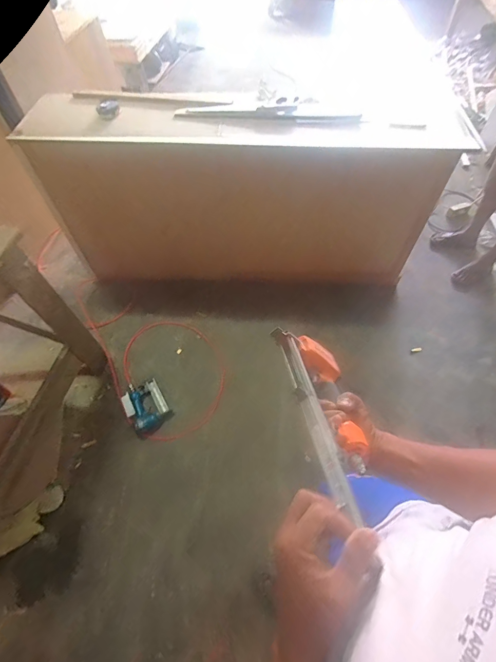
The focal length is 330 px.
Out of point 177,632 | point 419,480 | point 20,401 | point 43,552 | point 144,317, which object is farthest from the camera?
point 144,317

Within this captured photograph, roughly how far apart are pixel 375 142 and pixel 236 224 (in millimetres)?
677

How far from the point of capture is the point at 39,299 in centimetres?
117.9

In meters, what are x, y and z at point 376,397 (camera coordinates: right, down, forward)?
(0.620, 0.323, 1.602)

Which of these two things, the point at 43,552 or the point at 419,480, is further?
the point at 43,552

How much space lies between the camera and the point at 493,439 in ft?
4.815

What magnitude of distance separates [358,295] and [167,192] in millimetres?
1045

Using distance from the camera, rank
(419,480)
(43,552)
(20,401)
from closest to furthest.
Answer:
(419,480) → (43,552) → (20,401)

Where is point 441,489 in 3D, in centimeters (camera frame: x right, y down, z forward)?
(25.6, 21.0, 43.5)

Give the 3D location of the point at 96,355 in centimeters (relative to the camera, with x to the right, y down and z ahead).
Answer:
(-67.5, 11.1, 149.6)

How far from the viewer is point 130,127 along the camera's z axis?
1348 mm

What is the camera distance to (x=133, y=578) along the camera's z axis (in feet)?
3.951

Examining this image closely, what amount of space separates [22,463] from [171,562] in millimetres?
693

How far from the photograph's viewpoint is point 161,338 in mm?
1718

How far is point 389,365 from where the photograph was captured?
1624mm

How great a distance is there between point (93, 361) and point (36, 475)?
494 mm

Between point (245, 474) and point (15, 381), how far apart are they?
3.672 feet

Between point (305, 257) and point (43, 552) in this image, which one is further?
point (305, 257)

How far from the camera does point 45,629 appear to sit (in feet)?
3.725

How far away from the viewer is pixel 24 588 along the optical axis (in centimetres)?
118.8

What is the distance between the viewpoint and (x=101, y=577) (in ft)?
3.990

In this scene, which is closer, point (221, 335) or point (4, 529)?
point (4, 529)

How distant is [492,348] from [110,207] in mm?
1997
